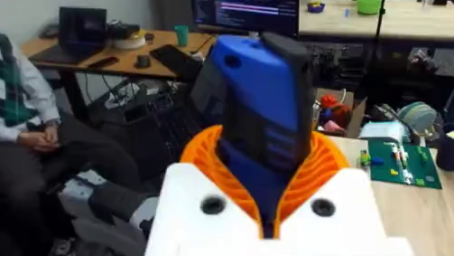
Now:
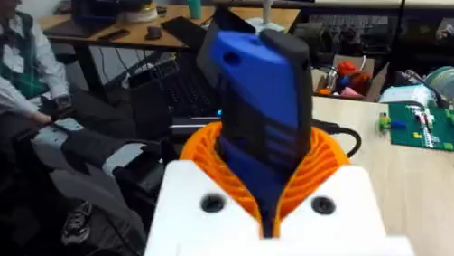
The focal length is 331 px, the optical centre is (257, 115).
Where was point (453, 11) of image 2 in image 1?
[422, 41]
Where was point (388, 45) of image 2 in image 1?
[364, 69]
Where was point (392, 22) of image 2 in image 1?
[367, 47]
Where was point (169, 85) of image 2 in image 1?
[165, 120]
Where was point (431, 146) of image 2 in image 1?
[406, 182]
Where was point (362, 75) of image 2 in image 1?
[343, 108]
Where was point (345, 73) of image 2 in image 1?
[327, 107]
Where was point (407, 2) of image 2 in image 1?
[381, 33]
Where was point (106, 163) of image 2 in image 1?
[134, 217]
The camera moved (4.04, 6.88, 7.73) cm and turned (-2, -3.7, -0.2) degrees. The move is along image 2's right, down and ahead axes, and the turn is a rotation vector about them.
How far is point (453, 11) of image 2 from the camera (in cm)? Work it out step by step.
In image 1: (422, 41)
Lens distortion: small
Corrected for the turn = (422, 41) rotated by (2, 3.7, 0.2) degrees = (452, 27)
Parallax in y = 27 - 11 = 16 px
Pixels from centre = 27 - 115 = -88 px
Depth = (focal length * move down - pixels from centre * move ahead) / parallax = (331 * 6.88 - (-88) * 7.73) / 16 = (2277.28 - (-680.24)) / 16 = 2957.52 / 16 = 184.8 cm
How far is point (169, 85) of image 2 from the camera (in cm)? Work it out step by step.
In image 1: (165, 120)
Lens distortion: small
Corrected for the turn = (165, 120) rotated by (2, 3.7, 0.2) degrees = (188, 108)
Parallax in y = 108 - 85 = 23 px
Pixels from centre = 108 - 115 = -7 px
Depth = (focal length * move down - pixels from centre * move ahead) / parallax = (331 * 6.88 - (-7) * 7.73) / 23 = (2277.28 - (-54.11)) / 23 = 2331.39 / 23 = 101.4 cm
